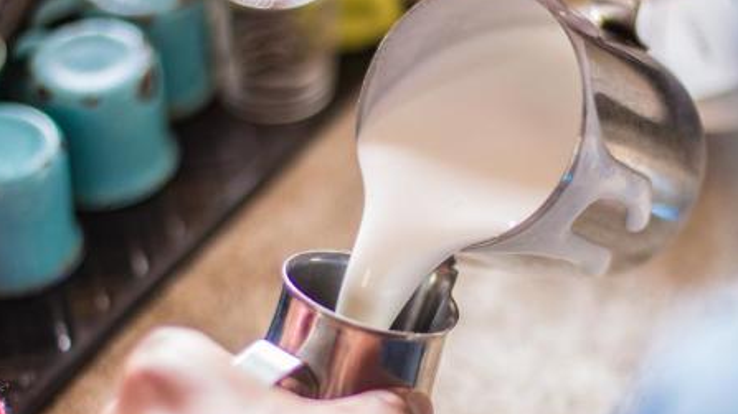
How far away does the stainless steel milk pitcher at (615, 121) sit from the point where this was shot? Answer in metres. Number only. Answer: 0.780
How long is the teal ceramic cup at (103, 108) physically? Answer in metres. Number only. Answer: 0.080
The teal ceramic cup at (103, 108) to the metal cup at (354, 350), how far? Answer in metres. Number only. Answer: 0.277
